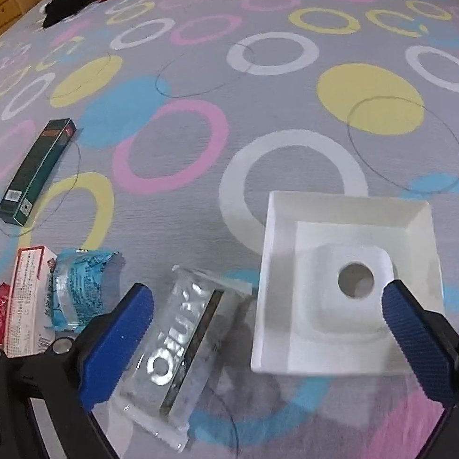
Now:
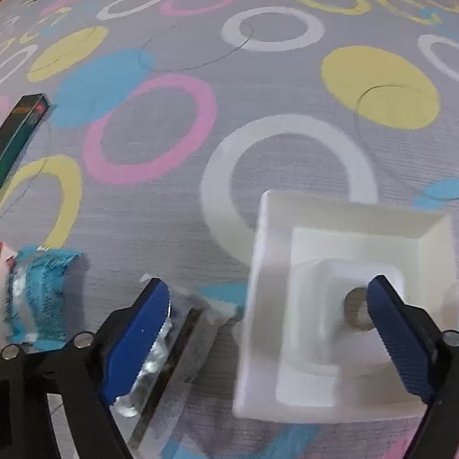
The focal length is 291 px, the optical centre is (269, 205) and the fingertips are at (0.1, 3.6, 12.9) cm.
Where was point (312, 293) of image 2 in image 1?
[315, 274]
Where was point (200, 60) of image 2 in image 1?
[210, 85]
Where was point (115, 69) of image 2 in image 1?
[135, 96]
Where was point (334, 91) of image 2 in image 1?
[329, 107]
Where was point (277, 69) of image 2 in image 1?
[278, 91]
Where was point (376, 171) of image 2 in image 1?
[367, 172]
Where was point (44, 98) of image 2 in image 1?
[72, 123]
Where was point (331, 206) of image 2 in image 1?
[328, 202]
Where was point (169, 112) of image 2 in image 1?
[186, 131]
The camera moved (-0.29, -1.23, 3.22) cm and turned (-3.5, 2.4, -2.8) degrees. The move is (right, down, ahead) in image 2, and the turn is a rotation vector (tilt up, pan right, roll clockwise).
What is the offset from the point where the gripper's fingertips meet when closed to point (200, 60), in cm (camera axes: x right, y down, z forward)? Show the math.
Match in image 1: (210, 85)
Lens distortion: too large to triangulate
Estimated depth ~ 22.6 cm
Right of the camera ~ -6.0 cm
Down from the camera ~ -12.7 cm
From the fingertips = (right, down, depth) - fingertips = (-6.0, -12.7, 22.6) - (0.1, 3.6, 12.9) = (-6.1, -16.3, 9.7) cm
Between the fingers? no
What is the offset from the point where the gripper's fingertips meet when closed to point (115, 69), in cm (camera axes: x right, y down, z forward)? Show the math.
Match in image 1: (135, 96)
Lens distortion: too large to triangulate
Estimated depth ~ 22.3 cm
Right of the camera ~ -14.5 cm
Down from the camera ~ -12.8 cm
From the fingertips = (right, down, depth) - fingertips = (-14.5, -12.8, 22.3) - (0.1, 3.6, 12.9) = (-14.6, -16.4, 9.4) cm
Between the fingers? no
